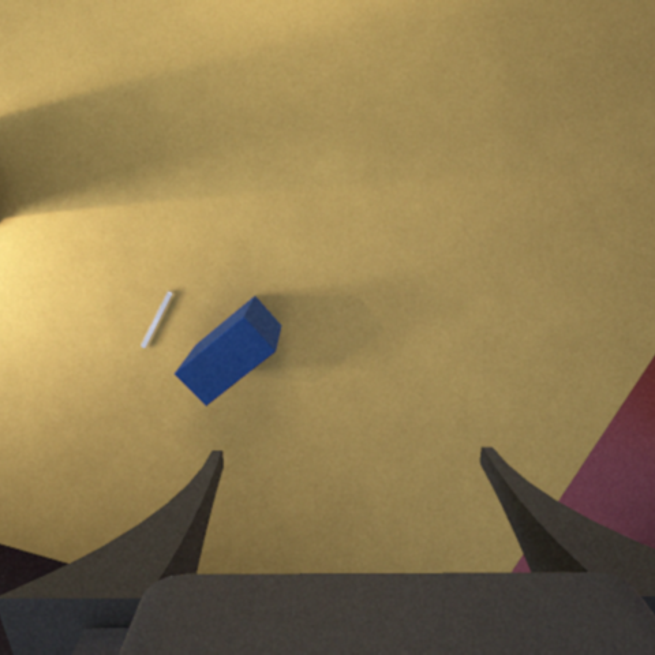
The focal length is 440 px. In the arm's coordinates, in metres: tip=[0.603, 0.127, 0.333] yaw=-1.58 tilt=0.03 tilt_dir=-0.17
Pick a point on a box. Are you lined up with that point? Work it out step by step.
Box: at (231, 351)
Going straight down, the gripper lands at: (326, 280)
Error right in the image ≈ -0.081 m
Error up in the image ≈ -0.043 m
Image right, in the arm's axes = (cos(yaw), sin(yaw)) = (cos(-1.58), sin(-1.58)) = (-0.009, -1.000)
Image up, in the arm's axes = (-sin(yaw), cos(yaw)) = (1.000, -0.009)
Move = error right × image right + error up × image up = -0.081 × (-0.009, -1.000) + (-0.043) × (1.000, -0.009) = (-0.042, 0.081) m
New position = tip + move = (0.603, 0.127) + (-0.042, 0.081) = (0.561, 0.208) m
Distance to move = √((-0.042)² + 0.081²) = 0.091 m
Lined up (within 0.02 m)? 0.091 ≥ 0.02, so no
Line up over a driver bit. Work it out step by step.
Driver bit: at (157, 318)
Going straight down, the gripper lands at: (326, 280)
Error right in the image ≈ -0.163 m
Error up in the image ≈ -0.032 m
Image right, in the arm's axes = (cos(yaw), sin(yaw)) = (cos(-1.58), sin(-1.58)) = (-0.009, -1.000)
Image up, in the arm's axes = (-sin(yaw), cos(yaw)) = (1.000, -0.009)
Move = error right × image right + error up × image up = -0.163 × (-0.009, -1.000) + (-0.032) × (1.000, -0.009) = (-0.031, 0.163) m
New position = tip + move = (0.603, 0.127) + (-0.031, 0.163) = (0.572, 0.290) m
Distance to move = √((-0.031)² + 0.163²) = 0.166 m
Already lined up (within 0.02 m)? 0.166 ≥ 0.02, so no
